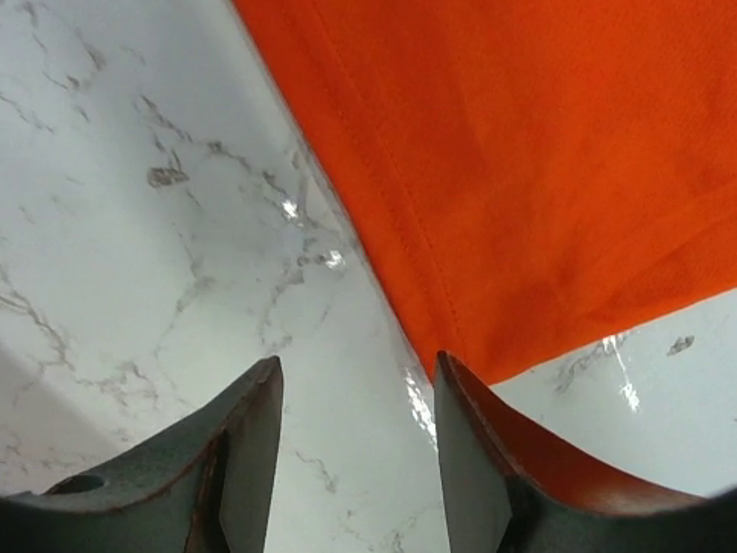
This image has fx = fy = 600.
Length of the straight line joining the surface at 201,75 and the shirt at 596,124?
10.6cm.
Say the depth of the shirt at 596,124.
16.7cm.
Tell me the distance between the surface at 253,136 and the surface at 54,116.
4.9cm.
So how far is the surface at 497,140 from the surface at 226,51?
7.5cm.
What's the camera's distance to the surface at 253,136?
15.8cm.
Depth check: which is nearer the camera, the surface at 497,140 or the surface at 20,51?
The surface at 20,51.
What distance separates the surface at 54,116 from the camera?
14.7cm.
